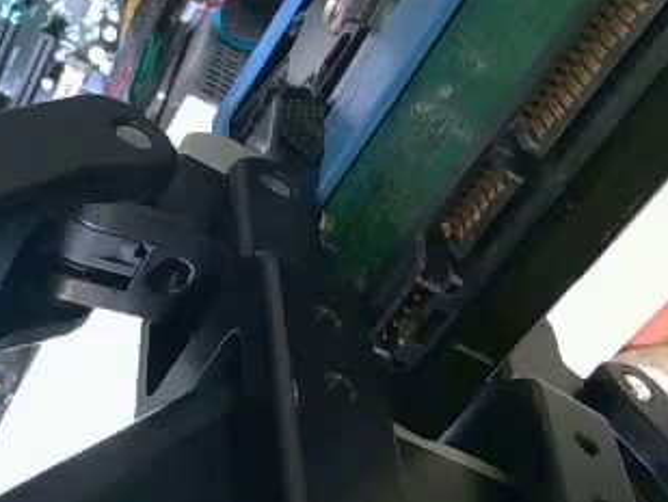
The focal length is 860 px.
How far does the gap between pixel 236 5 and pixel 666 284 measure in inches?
14.22

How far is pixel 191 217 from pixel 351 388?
0.034 m

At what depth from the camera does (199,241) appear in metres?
0.104

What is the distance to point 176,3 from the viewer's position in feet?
1.307

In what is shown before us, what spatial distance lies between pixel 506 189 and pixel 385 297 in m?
0.021

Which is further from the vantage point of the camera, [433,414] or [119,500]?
[433,414]

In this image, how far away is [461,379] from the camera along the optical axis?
113 millimetres

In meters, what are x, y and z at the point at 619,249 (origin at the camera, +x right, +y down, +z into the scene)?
(0.184, -0.001, 0.554)

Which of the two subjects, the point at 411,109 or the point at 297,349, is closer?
the point at 297,349

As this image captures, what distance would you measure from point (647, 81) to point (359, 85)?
0.055m

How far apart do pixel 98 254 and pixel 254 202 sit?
0.065 ft

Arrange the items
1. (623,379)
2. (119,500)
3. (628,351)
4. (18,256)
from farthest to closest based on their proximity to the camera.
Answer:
(628,351)
(623,379)
(18,256)
(119,500)

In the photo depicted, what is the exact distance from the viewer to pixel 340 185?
0.131m

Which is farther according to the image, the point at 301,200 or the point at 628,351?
the point at 628,351

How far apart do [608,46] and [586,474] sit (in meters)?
0.046

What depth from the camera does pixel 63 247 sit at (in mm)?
100

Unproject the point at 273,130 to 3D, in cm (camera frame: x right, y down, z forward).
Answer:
(-1.0, -1.9, 13.5)

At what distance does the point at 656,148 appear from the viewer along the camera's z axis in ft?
0.310

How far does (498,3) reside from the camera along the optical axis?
11.1cm

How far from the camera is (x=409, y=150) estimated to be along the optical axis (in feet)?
0.387

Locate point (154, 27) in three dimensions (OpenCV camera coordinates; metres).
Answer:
(-0.081, -0.101, 0.379)

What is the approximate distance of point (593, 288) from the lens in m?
0.571

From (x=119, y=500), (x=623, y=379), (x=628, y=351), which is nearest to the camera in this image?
(x=119, y=500)
